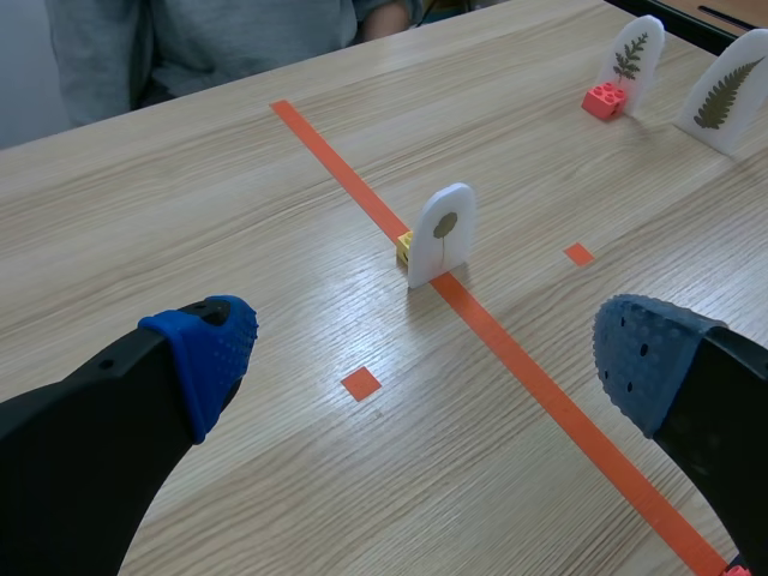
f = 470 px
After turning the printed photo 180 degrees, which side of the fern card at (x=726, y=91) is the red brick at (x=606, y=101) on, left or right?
right

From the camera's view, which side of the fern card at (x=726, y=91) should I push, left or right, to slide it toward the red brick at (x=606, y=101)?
right

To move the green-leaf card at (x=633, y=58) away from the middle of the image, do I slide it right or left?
right

